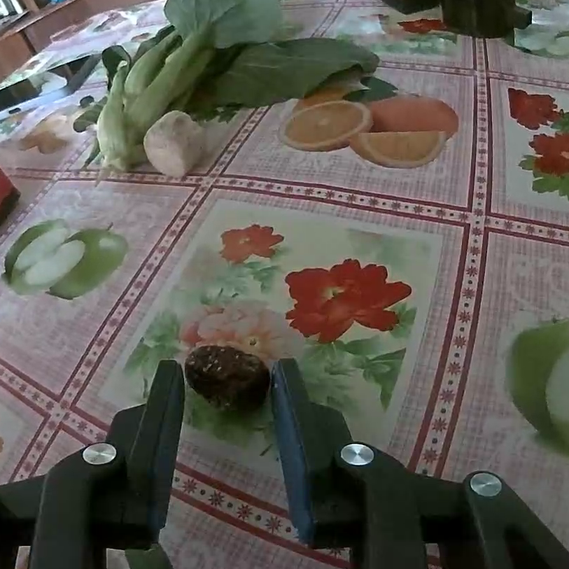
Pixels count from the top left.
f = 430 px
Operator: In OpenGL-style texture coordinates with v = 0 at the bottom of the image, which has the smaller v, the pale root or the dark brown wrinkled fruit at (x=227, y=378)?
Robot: The dark brown wrinkled fruit.
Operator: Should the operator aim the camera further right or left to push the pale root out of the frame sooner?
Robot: Right.
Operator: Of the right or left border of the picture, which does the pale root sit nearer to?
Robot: Left.
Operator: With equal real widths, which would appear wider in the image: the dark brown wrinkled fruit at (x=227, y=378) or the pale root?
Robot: The dark brown wrinkled fruit.
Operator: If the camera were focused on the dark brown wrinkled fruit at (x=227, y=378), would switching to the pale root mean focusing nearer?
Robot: No.
